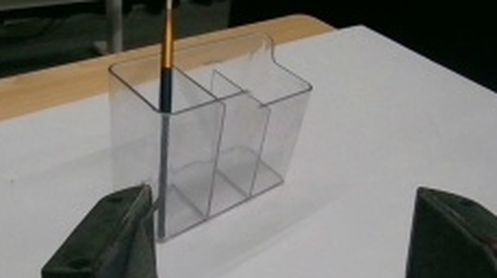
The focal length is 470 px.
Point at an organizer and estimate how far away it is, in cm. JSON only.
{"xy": [209, 150], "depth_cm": 28.6}
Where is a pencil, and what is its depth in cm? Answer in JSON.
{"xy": [168, 20], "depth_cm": 28.5}
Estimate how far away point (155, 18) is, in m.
2.23
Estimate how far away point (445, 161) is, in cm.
44.3
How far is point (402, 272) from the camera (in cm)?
32.9
